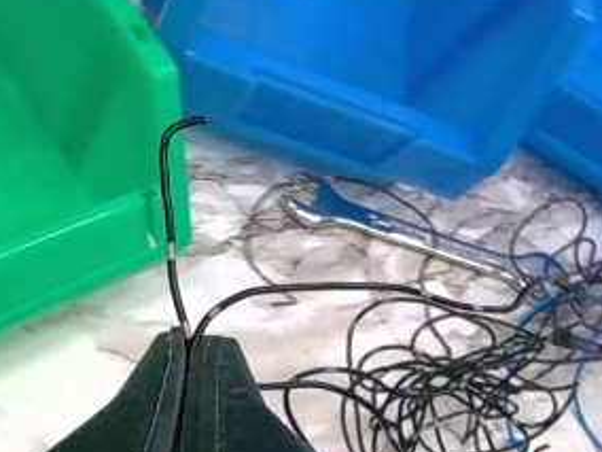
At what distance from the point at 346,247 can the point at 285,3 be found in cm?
12.7

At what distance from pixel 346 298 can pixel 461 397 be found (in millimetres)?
63

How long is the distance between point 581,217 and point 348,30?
0.512 feet

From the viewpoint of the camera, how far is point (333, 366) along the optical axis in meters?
0.329

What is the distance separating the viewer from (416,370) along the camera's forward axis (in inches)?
13.63

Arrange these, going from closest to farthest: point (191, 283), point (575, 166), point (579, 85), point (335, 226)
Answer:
point (191, 283) → point (335, 226) → point (579, 85) → point (575, 166)

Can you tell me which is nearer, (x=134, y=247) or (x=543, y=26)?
(x=134, y=247)

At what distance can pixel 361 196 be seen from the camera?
381 millimetres

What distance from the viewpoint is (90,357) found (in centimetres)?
28.4

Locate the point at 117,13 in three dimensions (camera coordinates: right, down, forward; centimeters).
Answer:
(-5.8, -6.7, 26.0)

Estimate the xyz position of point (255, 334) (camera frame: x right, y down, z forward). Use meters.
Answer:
(-0.018, 0.042, 0.320)

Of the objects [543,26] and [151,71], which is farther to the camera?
[543,26]

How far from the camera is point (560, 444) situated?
36.2cm

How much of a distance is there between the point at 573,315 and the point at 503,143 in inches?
4.22

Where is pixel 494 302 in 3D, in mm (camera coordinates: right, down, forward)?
(88, 35, 386)

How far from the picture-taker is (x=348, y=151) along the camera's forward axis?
0.348 metres

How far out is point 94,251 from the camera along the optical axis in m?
0.261

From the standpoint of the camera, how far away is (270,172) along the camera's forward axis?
0.363 meters

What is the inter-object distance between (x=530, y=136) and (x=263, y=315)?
0.181 meters

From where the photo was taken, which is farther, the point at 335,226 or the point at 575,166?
the point at 575,166

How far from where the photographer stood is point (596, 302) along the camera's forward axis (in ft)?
1.357

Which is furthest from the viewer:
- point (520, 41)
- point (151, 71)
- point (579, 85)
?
point (579, 85)

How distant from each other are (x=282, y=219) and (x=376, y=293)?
5.1 centimetres
